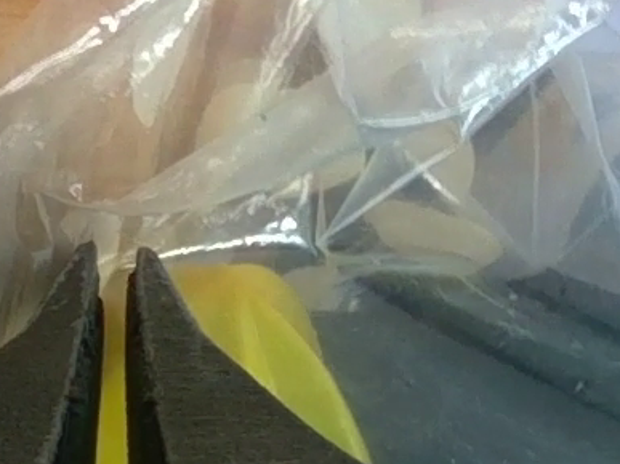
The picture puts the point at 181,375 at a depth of 9.7 cm.
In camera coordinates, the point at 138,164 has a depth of 14.1 cm.
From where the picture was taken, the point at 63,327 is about 10.8 cm away.
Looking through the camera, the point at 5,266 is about 11.8 cm away.
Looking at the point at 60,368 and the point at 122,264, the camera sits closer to the point at 60,368.
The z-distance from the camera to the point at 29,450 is 7.8 cm.
